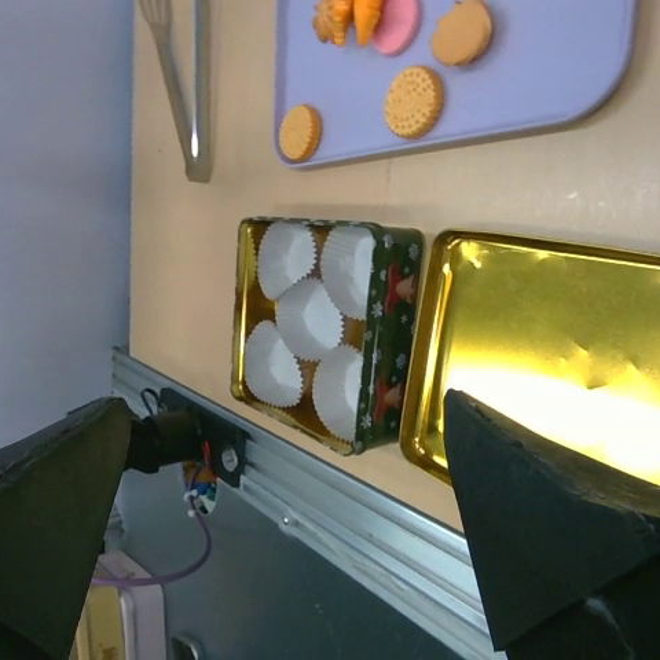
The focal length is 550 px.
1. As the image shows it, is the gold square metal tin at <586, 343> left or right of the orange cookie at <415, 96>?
right
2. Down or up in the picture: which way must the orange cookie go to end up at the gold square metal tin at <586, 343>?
down
